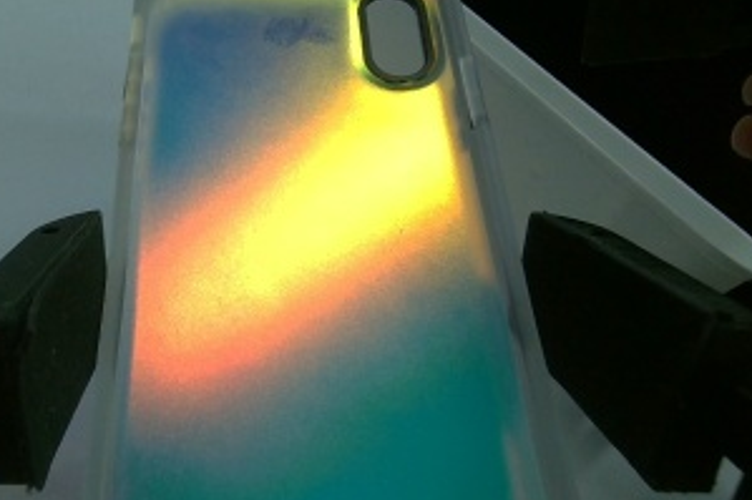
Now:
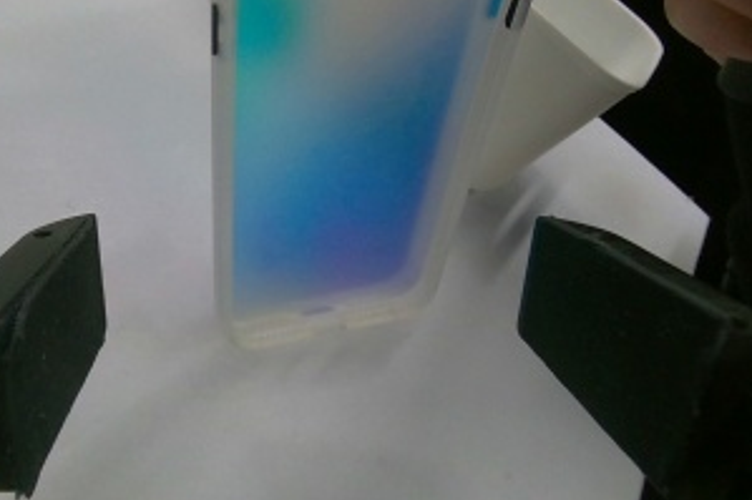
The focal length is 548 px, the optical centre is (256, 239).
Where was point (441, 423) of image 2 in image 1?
out of view
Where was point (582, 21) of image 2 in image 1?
[673, 217]
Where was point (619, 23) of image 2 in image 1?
[715, 225]
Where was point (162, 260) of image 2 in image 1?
hidden
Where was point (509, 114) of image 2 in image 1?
hidden
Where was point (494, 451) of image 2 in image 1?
out of view
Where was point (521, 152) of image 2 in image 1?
hidden
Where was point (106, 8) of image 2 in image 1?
hidden
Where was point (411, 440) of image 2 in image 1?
out of view
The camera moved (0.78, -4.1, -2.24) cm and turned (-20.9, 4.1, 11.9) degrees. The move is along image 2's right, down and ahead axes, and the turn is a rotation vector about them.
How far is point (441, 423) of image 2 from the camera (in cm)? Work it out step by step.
Same point in image 1: out of view, so can't triangulate
Depth ≈ 21.9 cm
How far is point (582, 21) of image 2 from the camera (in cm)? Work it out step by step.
Same point in image 1: (673, 217)
Lens distortion: small
Without the rotation = (673, 217) rotated by (20.9, -4.1, -11.9) degrees = (622, -79)
Disparity in y = -79 - 21 = -100 px
Pixels from centre = -79 - 239 = -318 px
Depth = (focal length · move down - pixels from centre · move ahead) / disparity = (548 · (-4.1) - (-318) · (-2.24)) / (-100) = (-2246.8 - 712.32) / (-100) = -2959.12 / (-100) = 29.6 cm
